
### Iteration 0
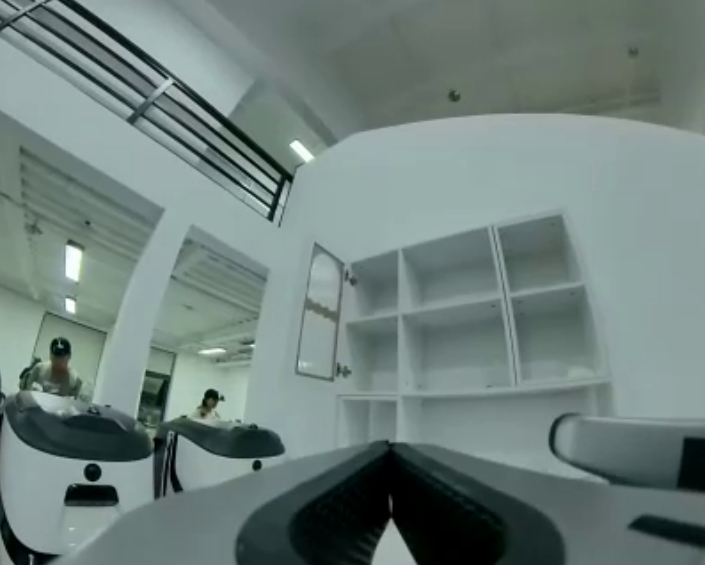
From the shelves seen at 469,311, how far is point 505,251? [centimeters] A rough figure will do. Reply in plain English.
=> distance from the shelves seen at 469,311 to point 505,251 is roughly 34 centimeters
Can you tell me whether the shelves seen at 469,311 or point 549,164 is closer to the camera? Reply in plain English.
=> Between the shelves seen at 469,311 and point 549,164, the lens is nearest to the shelves seen at 469,311.
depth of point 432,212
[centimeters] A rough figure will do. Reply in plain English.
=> The depth at point 432,212 is 150 centimeters.
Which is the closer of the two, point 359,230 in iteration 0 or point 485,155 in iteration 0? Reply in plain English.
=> Point 359,230 in iteration 0 and point 485,155 in iteration 0 differ in depth, and the closer of them is point 485,155 in iteration 0.

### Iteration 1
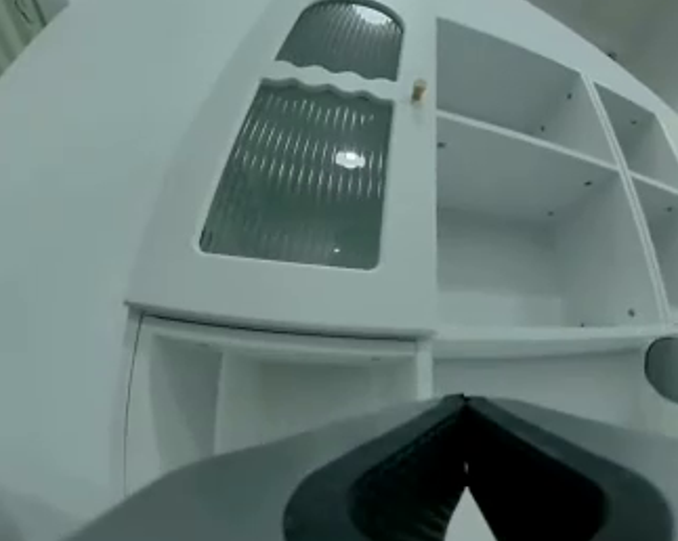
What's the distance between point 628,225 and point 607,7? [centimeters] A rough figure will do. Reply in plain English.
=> Point 628,225 and point 607,7 are 509 centimeters apart.
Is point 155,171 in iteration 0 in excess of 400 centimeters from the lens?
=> No.
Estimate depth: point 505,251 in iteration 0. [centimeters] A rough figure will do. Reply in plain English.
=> Seen from the camera, point 505,251 in iteration 0 lies at a depth of 106 centimeters.
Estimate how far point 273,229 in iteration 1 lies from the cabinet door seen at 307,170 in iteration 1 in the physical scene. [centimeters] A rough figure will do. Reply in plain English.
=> The cabinet door seen at 307,170 in iteration 1 and point 273,229 in iteration 1 are 8 centimeters apart.
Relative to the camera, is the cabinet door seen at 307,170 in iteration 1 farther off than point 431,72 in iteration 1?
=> No.
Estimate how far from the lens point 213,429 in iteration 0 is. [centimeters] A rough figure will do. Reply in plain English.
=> Point 213,429 in iteration 0 has a depth from the camera of 109 centimeters.
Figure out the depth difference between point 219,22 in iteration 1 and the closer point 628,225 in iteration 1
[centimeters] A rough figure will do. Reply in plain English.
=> Seen from the camera, point 219,22 in iteration 1 lies further off than point 628,225 in iteration 1 by about 45 centimeters.
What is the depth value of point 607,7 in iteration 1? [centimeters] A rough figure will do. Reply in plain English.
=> In camera coordinates, point 607,7 in iteration 1 has a depth of 240 centimeters.
